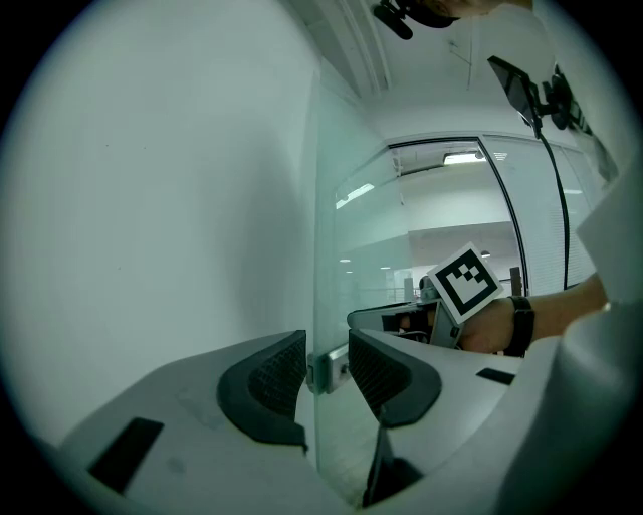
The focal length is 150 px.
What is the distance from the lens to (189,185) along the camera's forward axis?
0.15 meters

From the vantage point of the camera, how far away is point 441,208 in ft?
8.81

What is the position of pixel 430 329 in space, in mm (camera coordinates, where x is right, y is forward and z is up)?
(130, 153, -89)

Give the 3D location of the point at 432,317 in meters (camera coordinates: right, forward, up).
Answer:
(0.130, 0.153, -0.073)

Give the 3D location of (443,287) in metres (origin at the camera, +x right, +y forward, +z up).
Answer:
(0.129, 0.138, -0.033)

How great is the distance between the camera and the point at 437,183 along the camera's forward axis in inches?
104.90

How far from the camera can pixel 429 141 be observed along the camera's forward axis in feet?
3.30

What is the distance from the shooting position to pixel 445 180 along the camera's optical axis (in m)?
2.57

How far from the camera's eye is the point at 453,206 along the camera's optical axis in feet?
8.37

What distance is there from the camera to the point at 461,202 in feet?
8.02

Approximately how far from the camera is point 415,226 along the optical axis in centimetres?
296.5

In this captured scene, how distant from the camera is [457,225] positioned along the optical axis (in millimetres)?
2542
